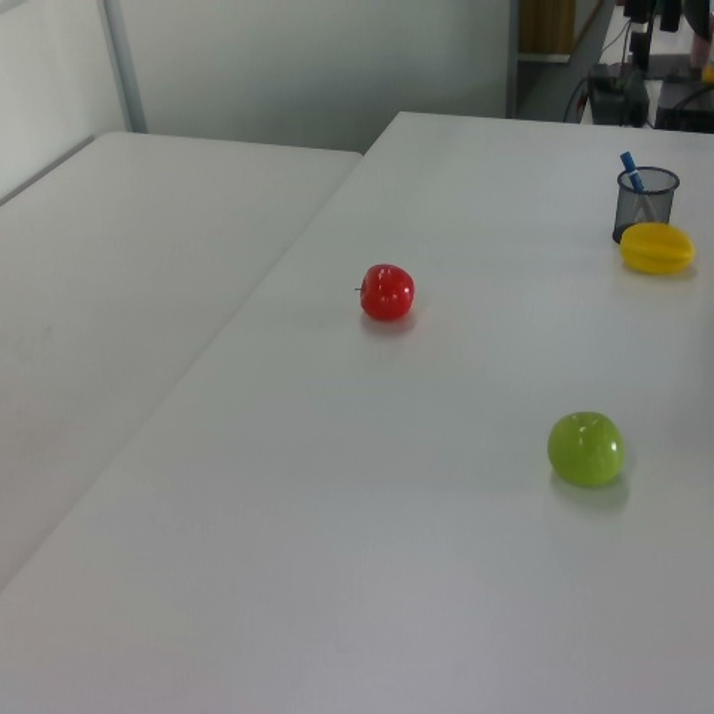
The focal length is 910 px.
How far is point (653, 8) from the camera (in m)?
1.031
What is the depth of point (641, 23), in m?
1.039
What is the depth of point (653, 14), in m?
1.035
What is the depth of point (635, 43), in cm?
105.9
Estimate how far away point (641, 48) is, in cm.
105.6
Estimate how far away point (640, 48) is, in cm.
105.7
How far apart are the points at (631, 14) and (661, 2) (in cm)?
4.0
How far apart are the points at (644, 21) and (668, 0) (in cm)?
10.4
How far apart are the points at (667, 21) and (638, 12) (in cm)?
12.2
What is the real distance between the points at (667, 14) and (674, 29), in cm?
2.0
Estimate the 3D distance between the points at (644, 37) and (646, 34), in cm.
0.4
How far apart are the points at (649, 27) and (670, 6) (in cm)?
9.4
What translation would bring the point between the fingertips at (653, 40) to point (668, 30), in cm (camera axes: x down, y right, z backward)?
-2.2, 2.7, -2.6
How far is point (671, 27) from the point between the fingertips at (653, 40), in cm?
4.4
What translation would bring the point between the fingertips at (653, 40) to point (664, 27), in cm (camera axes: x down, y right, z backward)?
-2.6, 2.2, -2.8
